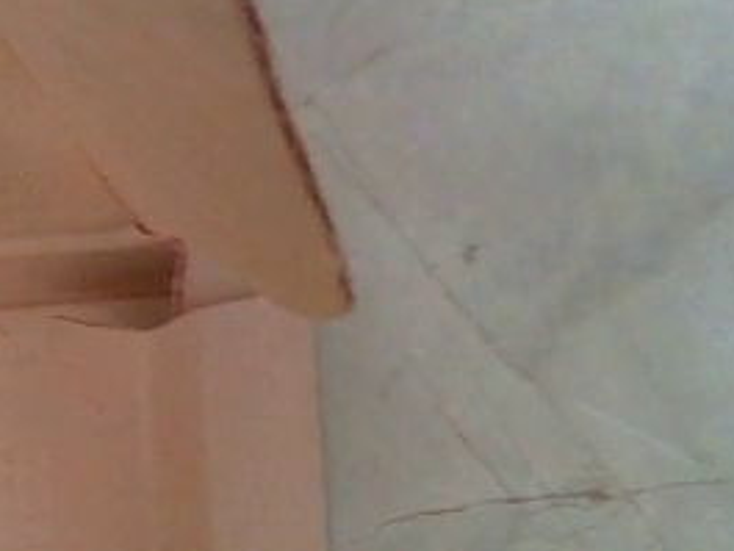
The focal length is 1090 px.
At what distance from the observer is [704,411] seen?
127 mm

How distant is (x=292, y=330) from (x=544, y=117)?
0.038m

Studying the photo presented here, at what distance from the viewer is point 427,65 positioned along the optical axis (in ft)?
0.430

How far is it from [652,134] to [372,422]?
0.047 m

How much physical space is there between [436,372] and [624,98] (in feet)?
0.126

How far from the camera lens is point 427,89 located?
5.16 inches

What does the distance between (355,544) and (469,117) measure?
0.054m

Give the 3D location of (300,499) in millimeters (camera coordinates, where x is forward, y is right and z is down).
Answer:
(120, -7, 25)

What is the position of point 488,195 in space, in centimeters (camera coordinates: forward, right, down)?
(13.0, 1.4, -0.9)

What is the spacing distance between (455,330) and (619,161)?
0.088 feet

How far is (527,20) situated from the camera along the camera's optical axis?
0.129m

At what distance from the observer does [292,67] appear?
134 mm

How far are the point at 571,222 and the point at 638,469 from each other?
29mm

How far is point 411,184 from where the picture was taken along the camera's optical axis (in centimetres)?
13.2

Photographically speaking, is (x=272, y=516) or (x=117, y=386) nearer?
(x=272, y=516)

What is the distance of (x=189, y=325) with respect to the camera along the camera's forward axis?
96 millimetres

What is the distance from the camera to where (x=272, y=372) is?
0.374 feet

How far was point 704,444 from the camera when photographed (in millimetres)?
128

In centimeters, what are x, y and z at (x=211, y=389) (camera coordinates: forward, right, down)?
(9.7, -1.4, 1.0)
